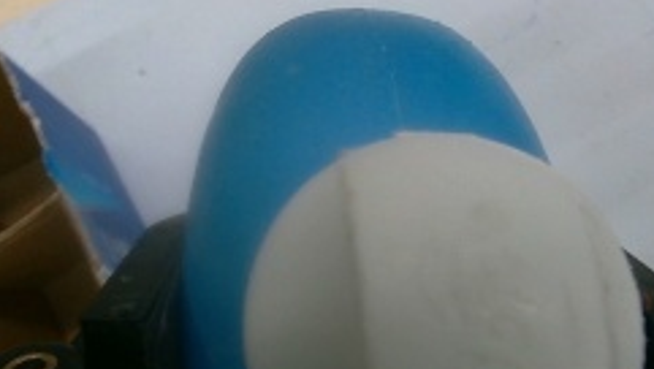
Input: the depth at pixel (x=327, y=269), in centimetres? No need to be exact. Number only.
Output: 6
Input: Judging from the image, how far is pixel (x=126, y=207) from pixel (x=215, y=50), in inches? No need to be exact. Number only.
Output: 6
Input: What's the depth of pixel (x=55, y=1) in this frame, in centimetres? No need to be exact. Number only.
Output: 50
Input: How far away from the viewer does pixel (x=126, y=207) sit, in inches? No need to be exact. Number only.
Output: 17
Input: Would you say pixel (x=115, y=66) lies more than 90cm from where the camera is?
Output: nope
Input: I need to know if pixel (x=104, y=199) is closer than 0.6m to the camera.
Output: yep
